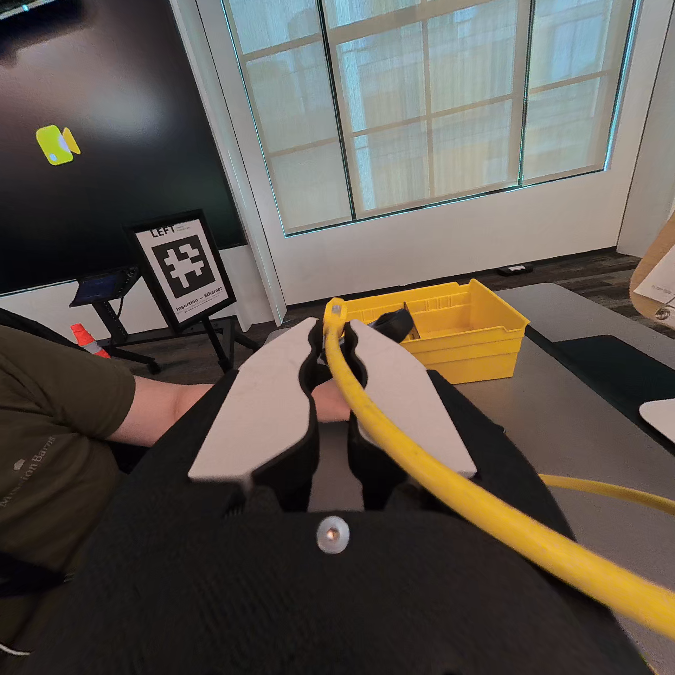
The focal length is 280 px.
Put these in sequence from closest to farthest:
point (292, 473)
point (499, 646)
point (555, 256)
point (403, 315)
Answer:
point (499, 646)
point (292, 473)
point (403, 315)
point (555, 256)

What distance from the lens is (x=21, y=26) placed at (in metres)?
1.071

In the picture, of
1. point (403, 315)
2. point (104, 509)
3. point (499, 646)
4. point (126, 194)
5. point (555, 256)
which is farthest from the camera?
point (555, 256)

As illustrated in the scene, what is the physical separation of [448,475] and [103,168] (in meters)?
1.823

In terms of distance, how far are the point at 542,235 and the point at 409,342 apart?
3.145 m

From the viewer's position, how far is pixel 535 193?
2588 mm

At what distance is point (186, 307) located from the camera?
867 mm

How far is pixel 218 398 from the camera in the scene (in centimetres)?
8.4

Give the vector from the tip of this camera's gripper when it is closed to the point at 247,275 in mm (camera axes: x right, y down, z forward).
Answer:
(-878, -602, 2616)

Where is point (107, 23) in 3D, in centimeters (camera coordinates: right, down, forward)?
(-86.2, -117.7, 106.1)

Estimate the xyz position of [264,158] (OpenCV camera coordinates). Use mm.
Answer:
(-672, -1644, 2594)

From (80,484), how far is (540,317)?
806 mm

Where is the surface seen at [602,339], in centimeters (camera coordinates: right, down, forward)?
(45.8, 0.3, 49.0)

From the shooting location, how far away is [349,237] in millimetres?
2801

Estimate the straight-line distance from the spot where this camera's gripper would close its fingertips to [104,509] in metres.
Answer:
0.424

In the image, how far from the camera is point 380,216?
2.734m

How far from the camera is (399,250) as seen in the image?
2.840m

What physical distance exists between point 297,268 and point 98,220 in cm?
173.3

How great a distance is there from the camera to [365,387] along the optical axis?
8.9cm

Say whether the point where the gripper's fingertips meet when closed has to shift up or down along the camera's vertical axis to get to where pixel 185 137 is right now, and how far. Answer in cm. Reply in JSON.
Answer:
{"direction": "up", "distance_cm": 85.9}

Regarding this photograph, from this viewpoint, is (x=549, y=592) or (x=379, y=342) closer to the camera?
(x=549, y=592)

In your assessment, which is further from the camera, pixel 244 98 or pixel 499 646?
pixel 244 98

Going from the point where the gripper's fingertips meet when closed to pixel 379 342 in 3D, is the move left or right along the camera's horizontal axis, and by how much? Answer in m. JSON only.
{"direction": "right", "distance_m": 0.018}

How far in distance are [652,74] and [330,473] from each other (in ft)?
12.408

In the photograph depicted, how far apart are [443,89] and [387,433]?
3187 mm

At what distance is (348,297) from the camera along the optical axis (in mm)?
3054

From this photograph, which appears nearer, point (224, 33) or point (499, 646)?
point (499, 646)
